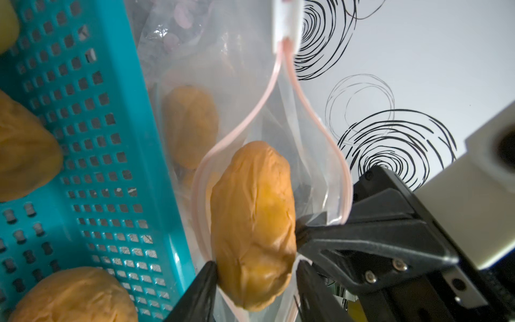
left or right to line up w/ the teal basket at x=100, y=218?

left

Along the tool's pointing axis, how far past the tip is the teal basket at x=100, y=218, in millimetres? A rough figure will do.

37

